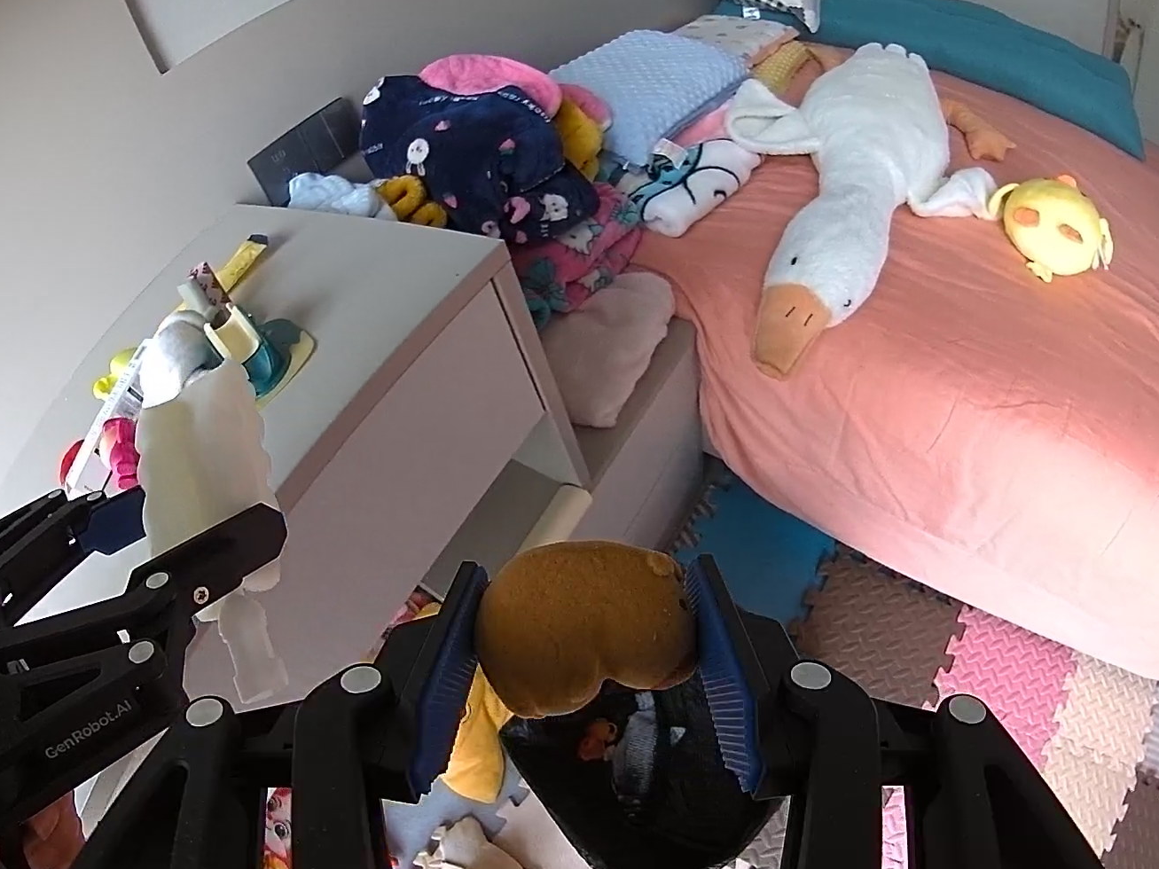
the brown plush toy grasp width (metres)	0.043
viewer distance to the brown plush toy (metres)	0.100
